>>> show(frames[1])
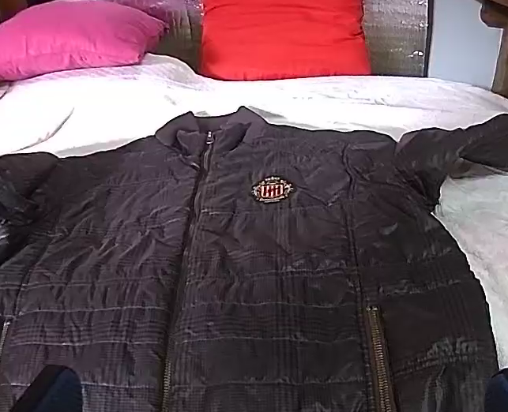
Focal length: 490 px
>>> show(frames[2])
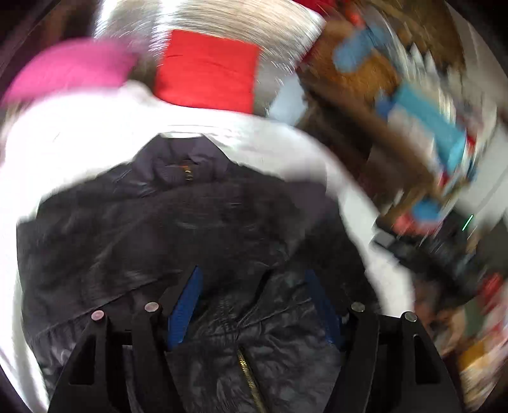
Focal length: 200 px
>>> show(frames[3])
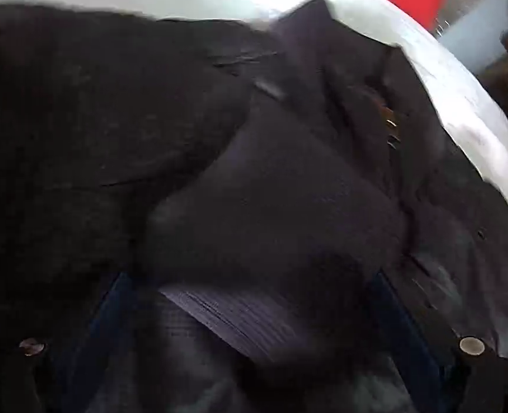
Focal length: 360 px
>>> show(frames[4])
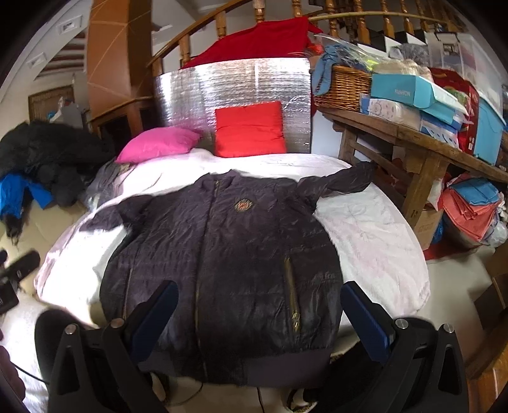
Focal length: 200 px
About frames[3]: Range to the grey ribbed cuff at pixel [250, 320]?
about 11.9 cm
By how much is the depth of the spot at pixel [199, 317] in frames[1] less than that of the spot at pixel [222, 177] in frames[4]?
28.8 cm
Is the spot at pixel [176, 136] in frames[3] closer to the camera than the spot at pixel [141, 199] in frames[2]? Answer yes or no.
yes
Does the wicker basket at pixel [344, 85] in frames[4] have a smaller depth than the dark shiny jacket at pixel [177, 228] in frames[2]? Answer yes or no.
no
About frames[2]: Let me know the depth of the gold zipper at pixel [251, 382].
about 14.8 cm
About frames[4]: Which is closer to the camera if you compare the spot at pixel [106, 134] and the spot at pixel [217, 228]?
the spot at pixel [217, 228]
